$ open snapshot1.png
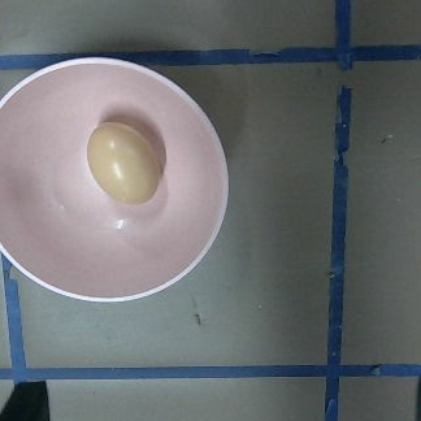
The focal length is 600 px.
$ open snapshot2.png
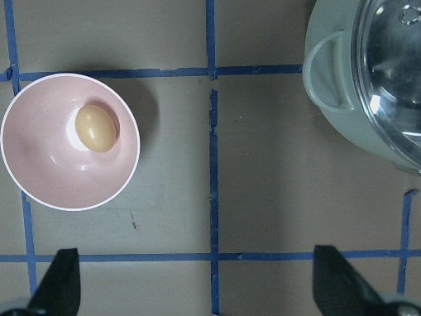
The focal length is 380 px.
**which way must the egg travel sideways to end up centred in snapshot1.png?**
Right.

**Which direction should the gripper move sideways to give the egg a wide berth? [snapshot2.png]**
Right.

